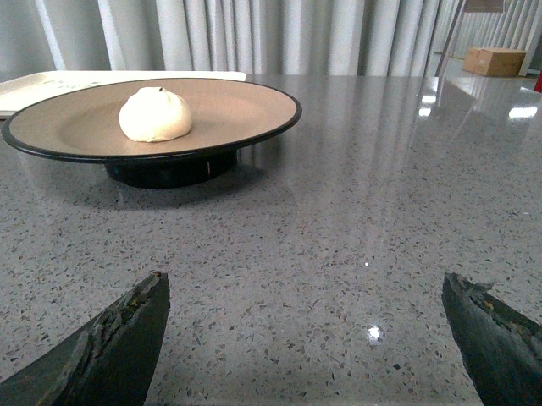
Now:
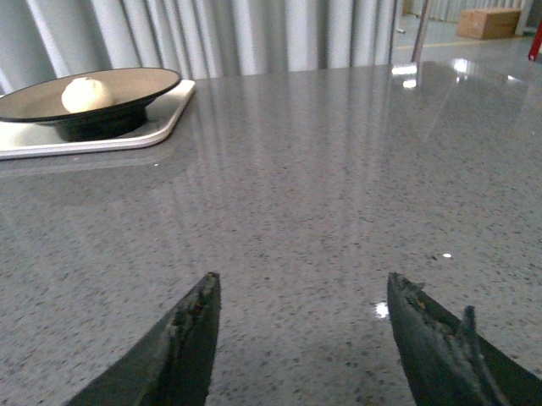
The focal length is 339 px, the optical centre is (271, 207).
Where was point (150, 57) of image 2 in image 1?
[201, 47]
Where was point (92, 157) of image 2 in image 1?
hidden
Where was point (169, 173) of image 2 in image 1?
hidden
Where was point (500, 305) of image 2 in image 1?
out of view
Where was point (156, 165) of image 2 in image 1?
hidden
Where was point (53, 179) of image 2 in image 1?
hidden
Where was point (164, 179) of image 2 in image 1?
hidden
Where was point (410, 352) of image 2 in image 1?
on the gripper
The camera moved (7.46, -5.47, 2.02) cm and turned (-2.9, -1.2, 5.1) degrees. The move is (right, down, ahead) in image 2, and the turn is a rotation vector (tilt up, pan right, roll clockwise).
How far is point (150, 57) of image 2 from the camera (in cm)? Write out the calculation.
Same point in image 1: (201, 47)
Lens distortion: small
Without the rotation = (201, 47) rotated by (2.9, 1.2, -5.1) degrees = (192, 33)
Shift in x = 192 - 150 = 42 px
Pixels from centre = 192 - 271 = -79 px
Depth = (focal length × move right - pixels from centre × move ahead) / shift = (339 × 7.46 - (-79) × 2.02) / 42 = (2528.94 - (-159.58)) / 42 = 2688.52 / 42 = 64.0 cm
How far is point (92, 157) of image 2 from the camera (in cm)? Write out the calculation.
Same point in image 1: hidden, so can't triangulate
Depth ≈ 37.3 cm
